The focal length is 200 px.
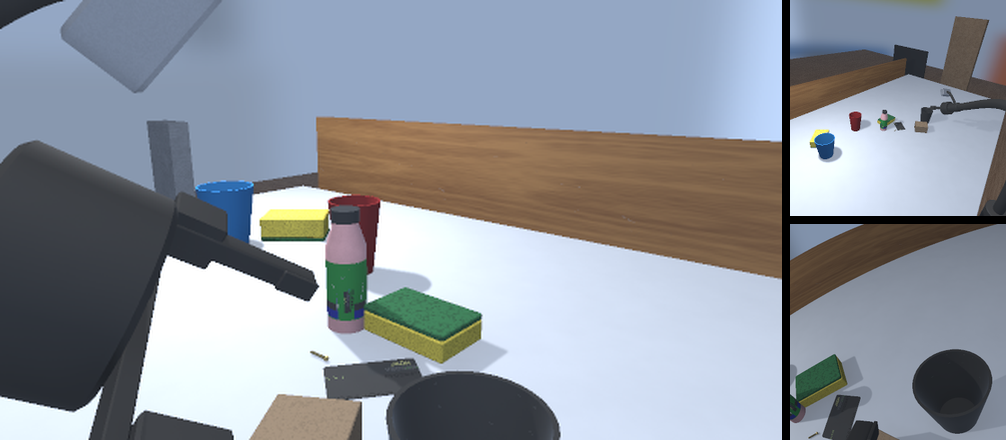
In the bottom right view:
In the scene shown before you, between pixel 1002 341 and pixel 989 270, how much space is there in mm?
282

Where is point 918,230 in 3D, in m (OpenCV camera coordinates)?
(0.080, -0.453, 0.792)

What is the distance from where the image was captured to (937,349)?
13.81 inches

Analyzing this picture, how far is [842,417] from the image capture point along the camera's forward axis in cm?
30.2

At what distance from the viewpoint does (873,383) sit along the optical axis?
33.8cm

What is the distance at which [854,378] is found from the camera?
361 millimetres

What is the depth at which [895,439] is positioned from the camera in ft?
0.682

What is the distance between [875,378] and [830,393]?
94mm

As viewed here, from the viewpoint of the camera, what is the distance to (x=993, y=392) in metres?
0.253

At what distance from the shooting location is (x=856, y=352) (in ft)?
1.358

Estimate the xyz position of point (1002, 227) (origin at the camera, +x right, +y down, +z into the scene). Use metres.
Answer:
(0.504, -0.526, 0.781)

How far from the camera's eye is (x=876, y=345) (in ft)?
1.346

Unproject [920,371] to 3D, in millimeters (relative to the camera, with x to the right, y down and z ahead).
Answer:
(25, 43, 213)

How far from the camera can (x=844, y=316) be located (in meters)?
0.545
